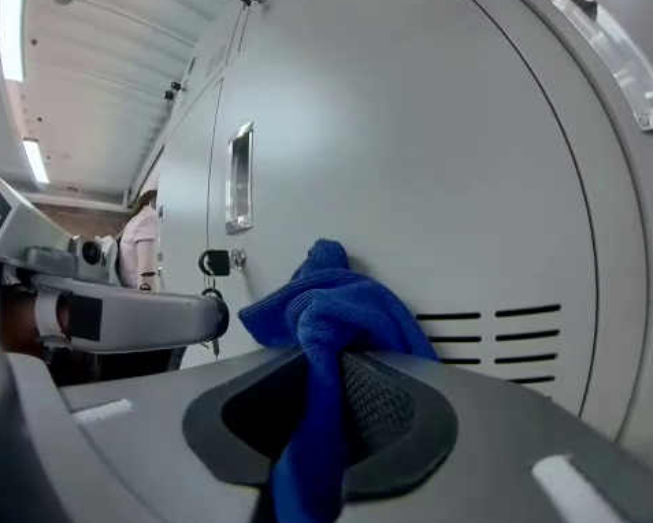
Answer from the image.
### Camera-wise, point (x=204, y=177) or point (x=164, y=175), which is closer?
point (x=204, y=177)

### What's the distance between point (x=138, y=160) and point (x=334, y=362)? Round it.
roughly 3.76 metres

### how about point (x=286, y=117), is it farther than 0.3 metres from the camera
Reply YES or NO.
NO

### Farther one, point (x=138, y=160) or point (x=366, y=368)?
point (x=138, y=160)

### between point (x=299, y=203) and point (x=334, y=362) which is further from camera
point (x=299, y=203)

